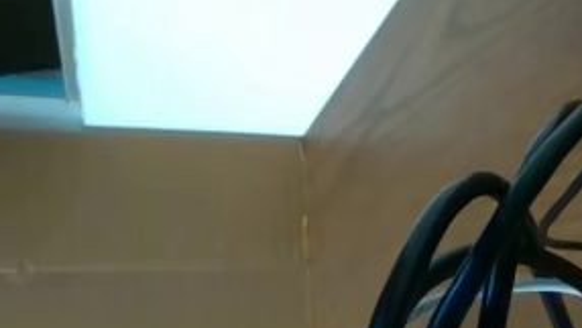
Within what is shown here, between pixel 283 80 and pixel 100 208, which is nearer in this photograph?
pixel 283 80

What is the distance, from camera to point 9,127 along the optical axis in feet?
3.34

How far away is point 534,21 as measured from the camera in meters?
0.50

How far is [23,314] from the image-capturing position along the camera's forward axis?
93.3cm

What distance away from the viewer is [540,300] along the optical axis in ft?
1.53

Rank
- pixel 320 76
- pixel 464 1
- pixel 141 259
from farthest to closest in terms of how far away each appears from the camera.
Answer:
pixel 141 259 → pixel 320 76 → pixel 464 1

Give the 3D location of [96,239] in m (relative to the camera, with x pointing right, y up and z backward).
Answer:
(-0.285, -0.112, -0.990)

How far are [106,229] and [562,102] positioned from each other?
28.65 inches

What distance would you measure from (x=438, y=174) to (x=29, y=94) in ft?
2.22

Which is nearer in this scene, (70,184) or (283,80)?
(283,80)

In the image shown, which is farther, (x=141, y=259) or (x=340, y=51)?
(x=141, y=259)

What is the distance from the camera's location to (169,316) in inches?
38.48

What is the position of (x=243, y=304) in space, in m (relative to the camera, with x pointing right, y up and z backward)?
(-0.072, -0.216, -1.012)

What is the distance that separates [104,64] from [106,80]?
46 millimetres

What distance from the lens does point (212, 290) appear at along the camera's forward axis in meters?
1.01

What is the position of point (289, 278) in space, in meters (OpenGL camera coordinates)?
(0.000, -0.182, -1.046)

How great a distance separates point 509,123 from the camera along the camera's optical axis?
0.52 meters

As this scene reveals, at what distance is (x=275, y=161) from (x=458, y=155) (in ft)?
1.76

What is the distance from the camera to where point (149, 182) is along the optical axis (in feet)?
3.41

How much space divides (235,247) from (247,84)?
261 millimetres

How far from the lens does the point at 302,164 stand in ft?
3.66

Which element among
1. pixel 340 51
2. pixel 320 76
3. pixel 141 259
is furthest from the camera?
pixel 141 259

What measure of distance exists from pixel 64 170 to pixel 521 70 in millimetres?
729
